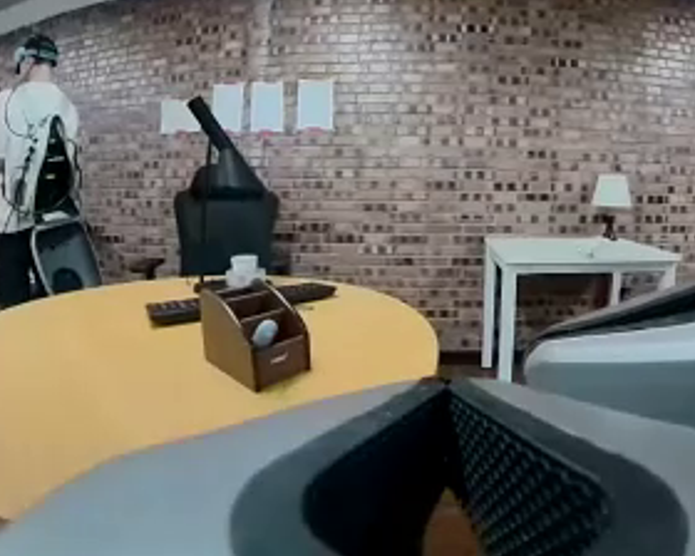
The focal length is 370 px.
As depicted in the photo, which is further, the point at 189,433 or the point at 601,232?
the point at 601,232

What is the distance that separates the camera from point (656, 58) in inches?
58.60

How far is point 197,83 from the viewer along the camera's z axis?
7.109 ft

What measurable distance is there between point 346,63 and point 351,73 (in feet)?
0.227

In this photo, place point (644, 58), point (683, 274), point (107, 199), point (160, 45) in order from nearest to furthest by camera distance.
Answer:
1. point (644, 58)
2. point (683, 274)
3. point (160, 45)
4. point (107, 199)

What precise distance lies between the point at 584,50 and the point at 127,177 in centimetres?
303.3

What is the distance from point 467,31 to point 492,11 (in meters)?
0.202

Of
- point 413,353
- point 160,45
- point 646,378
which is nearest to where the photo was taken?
point 646,378

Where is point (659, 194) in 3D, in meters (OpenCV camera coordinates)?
(1.827, -0.432, 1.687)

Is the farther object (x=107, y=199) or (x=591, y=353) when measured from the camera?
(x=107, y=199)

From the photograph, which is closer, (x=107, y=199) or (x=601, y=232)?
(x=601, y=232)

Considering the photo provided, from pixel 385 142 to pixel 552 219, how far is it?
105.4 centimetres

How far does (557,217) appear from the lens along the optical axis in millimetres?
1867

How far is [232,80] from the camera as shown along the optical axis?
2.114 meters

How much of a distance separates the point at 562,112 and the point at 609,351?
219.4 cm

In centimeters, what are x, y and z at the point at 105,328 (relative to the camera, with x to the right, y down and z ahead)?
(-51.5, 12.1, 78.3)

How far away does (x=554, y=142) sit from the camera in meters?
1.772

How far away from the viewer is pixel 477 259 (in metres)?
2.028

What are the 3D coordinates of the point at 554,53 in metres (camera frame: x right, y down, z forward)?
(1.142, -1.267, 1.646)

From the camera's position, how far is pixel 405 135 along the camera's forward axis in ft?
6.429

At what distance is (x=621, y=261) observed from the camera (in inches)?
49.78

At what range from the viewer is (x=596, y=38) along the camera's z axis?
155.9 centimetres

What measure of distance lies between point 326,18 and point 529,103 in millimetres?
1311
